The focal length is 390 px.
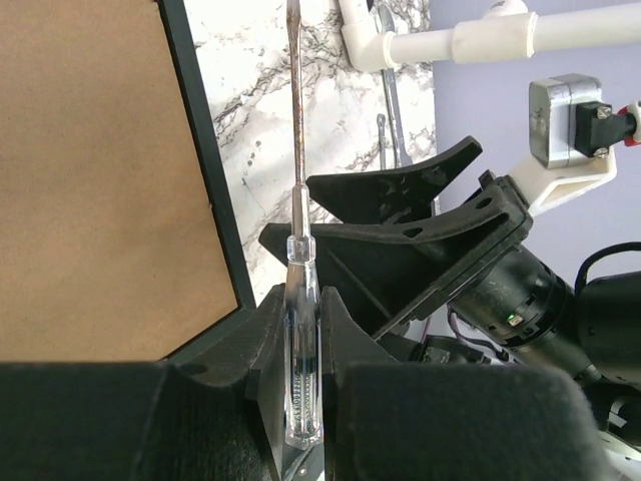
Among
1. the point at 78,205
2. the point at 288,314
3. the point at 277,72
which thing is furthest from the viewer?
the point at 277,72

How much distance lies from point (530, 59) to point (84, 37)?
538 millimetres

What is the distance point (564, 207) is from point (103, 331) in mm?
634

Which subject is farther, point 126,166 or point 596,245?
point 596,245

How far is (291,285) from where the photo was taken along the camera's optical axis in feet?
0.400

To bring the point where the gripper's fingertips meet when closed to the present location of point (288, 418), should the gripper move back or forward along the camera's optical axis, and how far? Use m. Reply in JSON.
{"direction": "back", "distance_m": 0.028}

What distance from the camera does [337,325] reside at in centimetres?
10.2

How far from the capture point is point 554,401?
1.24 inches

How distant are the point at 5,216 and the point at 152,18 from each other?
5.56 inches

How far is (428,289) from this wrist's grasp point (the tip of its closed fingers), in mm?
64

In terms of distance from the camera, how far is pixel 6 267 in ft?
0.649

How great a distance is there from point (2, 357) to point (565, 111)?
1.006ft

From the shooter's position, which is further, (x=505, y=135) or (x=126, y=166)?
(x=505, y=135)

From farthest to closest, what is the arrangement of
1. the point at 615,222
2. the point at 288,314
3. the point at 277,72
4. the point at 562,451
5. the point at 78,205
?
the point at 615,222, the point at 277,72, the point at 78,205, the point at 288,314, the point at 562,451

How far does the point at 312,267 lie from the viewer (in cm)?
12.4

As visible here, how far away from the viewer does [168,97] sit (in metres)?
0.252

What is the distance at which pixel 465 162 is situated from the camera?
25.7 centimetres

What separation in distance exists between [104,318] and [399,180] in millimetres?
209

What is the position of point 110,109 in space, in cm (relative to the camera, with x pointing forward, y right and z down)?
(22.5, -12.3, -7.8)

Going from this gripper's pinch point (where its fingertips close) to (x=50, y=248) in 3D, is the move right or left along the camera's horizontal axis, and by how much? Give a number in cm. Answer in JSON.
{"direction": "left", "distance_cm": 14.3}

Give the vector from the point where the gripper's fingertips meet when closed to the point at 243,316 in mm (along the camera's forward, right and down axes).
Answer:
(181, -61, 41)

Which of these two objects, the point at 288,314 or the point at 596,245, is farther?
the point at 596,245

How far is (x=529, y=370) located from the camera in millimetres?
34

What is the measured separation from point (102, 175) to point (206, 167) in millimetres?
70

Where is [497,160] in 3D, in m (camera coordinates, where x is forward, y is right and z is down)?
(0.619, 0.275, -0.134)

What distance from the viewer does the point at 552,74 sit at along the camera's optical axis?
1.713 ft

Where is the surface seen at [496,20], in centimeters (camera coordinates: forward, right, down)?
(32.0, 14.2, -18.5)
